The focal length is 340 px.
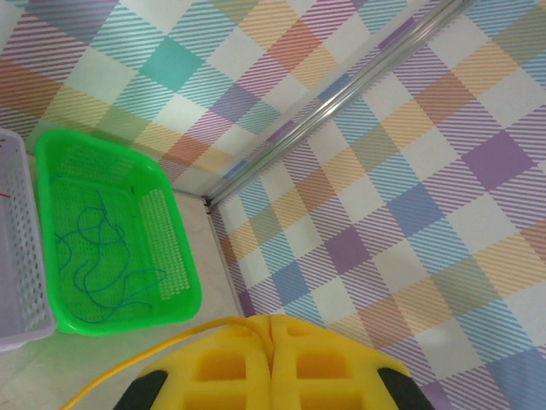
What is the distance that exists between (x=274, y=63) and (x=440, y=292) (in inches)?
22.49

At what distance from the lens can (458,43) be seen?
0.703 meters

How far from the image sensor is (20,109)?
1.872 ft

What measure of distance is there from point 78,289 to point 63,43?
0.392 m

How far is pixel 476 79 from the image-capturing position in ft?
2.214

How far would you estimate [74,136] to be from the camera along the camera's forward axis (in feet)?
1.981

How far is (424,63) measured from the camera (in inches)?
29.12

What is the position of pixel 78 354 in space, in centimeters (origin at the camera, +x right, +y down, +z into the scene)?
(-28.8, 22.6, 50.5)

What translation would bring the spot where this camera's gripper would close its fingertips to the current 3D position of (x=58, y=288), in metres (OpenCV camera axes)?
(-0.281, 0.074, 0.351)

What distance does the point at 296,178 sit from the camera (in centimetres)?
89.9

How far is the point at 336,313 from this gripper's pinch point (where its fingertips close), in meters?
0.732

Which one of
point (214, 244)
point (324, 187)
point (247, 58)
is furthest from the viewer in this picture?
point (214, 244)

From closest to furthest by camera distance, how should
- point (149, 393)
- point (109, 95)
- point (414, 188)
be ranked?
1. point (149, 393)
2. point (109, 95)
3. point (414, 188)

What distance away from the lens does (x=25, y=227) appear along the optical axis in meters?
0.495

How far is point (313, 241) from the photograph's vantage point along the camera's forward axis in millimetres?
841

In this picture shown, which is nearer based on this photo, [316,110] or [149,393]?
[149,393]

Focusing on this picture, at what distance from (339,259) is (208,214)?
409mm

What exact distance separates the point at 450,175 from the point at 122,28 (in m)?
0.658

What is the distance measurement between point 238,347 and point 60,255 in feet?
1.973

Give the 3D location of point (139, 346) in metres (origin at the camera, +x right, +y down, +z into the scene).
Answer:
(-0.227, 0.246, 0.586)

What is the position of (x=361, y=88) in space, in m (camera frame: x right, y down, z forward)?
(0.225, -0.284, 0.806)

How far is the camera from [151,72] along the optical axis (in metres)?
0.605

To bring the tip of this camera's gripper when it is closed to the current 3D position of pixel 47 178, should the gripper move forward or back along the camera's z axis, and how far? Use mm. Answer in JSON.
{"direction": "forward", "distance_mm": 428}

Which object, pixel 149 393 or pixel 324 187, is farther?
pixel 324 187

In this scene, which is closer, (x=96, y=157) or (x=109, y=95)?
(x=109, y=95)

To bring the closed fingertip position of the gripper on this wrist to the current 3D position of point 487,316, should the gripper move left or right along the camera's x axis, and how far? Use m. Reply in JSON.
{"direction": "right", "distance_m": 0.400}

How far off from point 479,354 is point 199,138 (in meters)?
0.727
